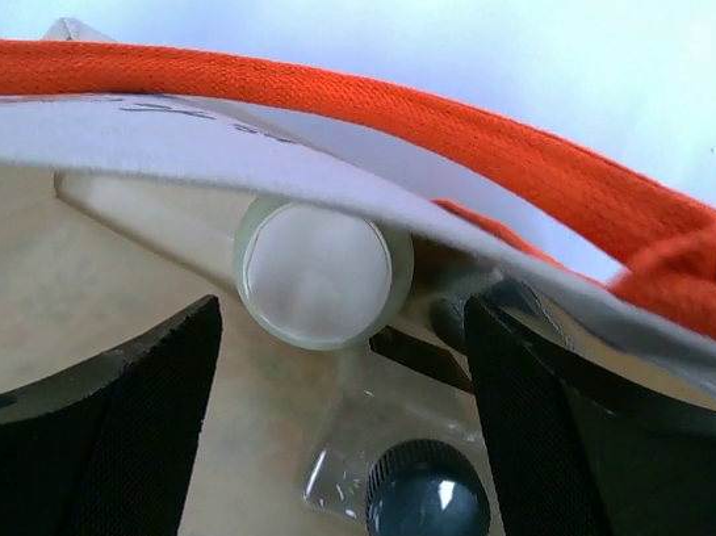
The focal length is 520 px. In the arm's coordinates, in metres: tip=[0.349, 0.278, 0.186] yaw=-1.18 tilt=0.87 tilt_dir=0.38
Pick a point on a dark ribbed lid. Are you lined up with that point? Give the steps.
Dark ribbed lid: pixel (431, 495)
Where the gripper would land if lowered vertically: (340, 299)
Gap right in the picture ≈ 0.025 m
Gap up in the picture ≈ -0.052 m
Picture right, in the arm's axes = (cos(yaw), sin(yaw)) = (cos(-1.18), sin(-1.18)) = (0.381, -0.925)
Picture up, in the arm's axes = (-sin(yaw), cos(yaw)) = (0.925, 0.381)
Move = gap right × picture right + gap up × picture up = 0.025 × (0.381, -0.925) + (-0.052) × (0.925, 0.381) = (-0.039, -0.043) m
New position = tip + move = (0.349, 0.278) + (-0.039, -0.043) = (0.310, 0.235) m
Distance to move = √((-0.039)² + (-0.043)²) = 0.058 m
Lined up (within 0.02 m)? 0.058 ≥ 0.02, so no
